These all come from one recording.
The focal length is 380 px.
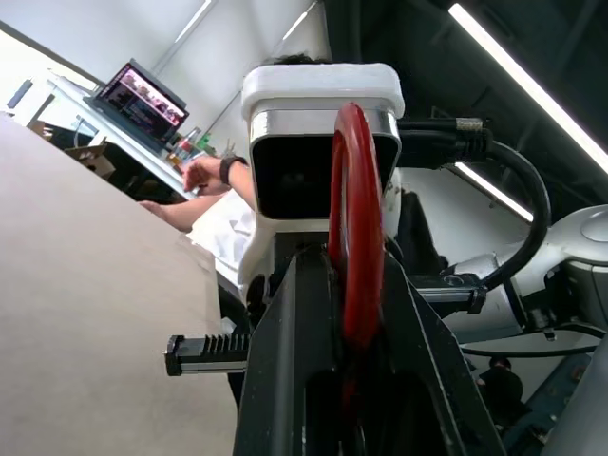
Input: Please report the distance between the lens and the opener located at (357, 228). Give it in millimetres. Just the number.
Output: 61
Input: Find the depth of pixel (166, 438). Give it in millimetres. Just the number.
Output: 224
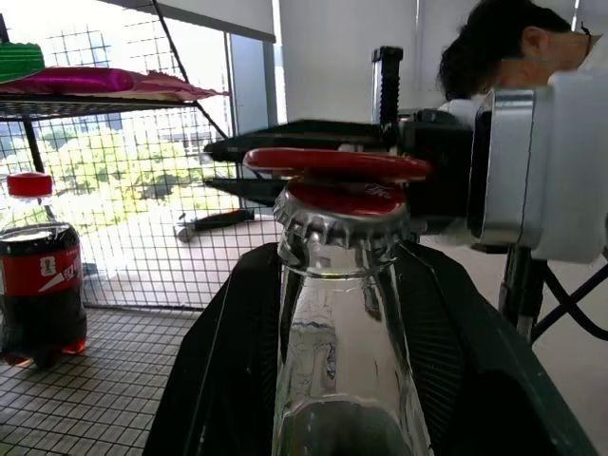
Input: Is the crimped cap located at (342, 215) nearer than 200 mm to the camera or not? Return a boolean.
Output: true
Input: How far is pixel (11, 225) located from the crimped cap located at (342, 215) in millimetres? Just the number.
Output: 311
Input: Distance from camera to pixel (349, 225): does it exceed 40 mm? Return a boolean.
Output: true
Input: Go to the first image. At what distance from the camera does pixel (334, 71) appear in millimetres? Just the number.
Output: 113
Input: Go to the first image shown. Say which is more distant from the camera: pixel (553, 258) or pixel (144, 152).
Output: pixel (144, 152)
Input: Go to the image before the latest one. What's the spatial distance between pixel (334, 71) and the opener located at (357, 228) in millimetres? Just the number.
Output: 70
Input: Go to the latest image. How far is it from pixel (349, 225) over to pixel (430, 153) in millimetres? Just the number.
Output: 54
